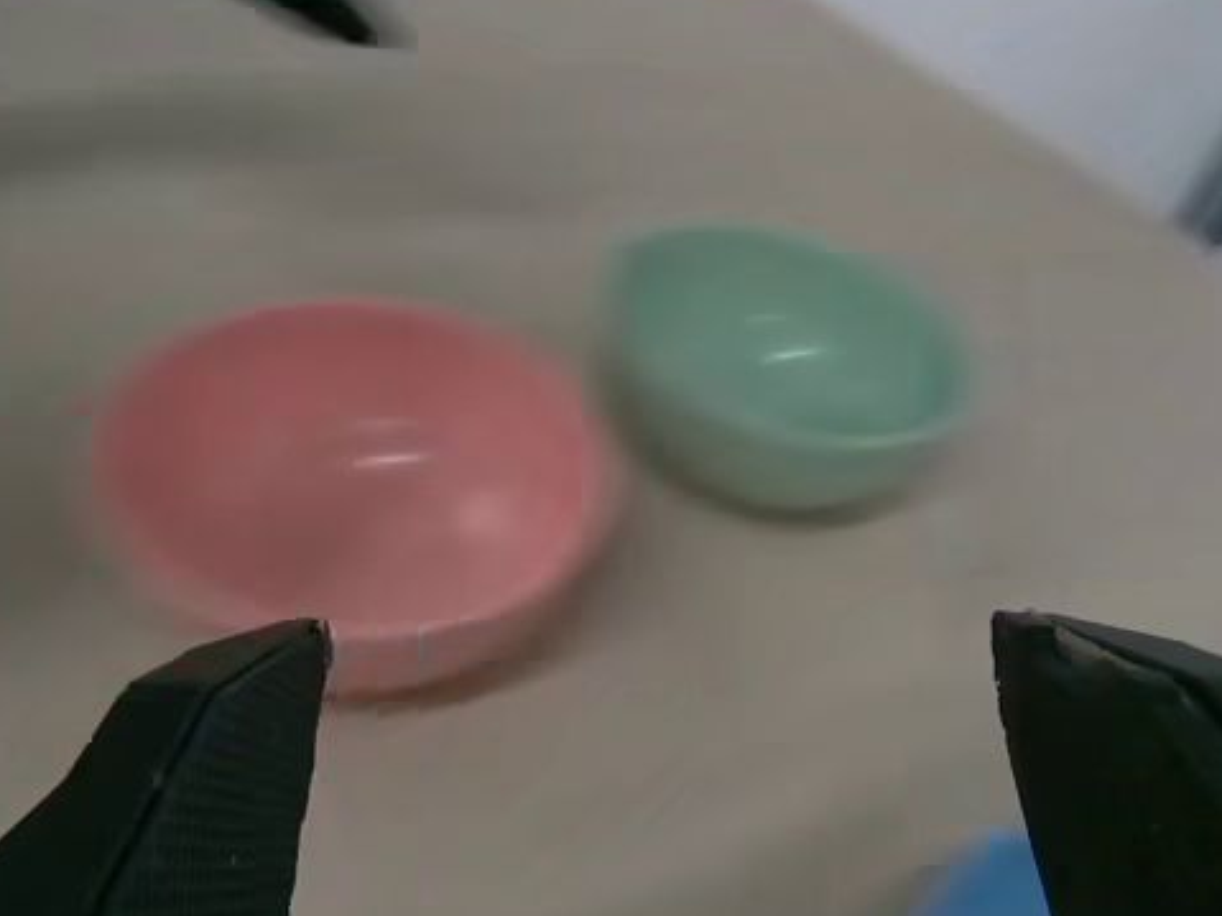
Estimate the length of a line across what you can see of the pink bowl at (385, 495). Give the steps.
Actual size ~ 12.5 cm
Endpoints: (143, 366), (559, 589)
Apparent size = sqrt((559 - 143)**2 + (589 - 366)**2) = 472 px
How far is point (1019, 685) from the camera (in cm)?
9.6
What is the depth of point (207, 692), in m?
0.07
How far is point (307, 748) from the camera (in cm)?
9.6
